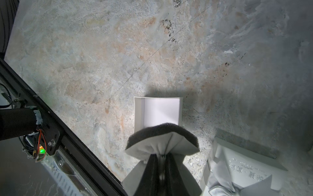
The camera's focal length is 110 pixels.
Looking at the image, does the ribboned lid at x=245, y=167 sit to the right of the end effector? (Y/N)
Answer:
Y
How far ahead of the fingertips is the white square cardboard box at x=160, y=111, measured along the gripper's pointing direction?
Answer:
about 0.097 meters
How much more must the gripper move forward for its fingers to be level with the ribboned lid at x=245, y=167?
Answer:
about 0.021 meters
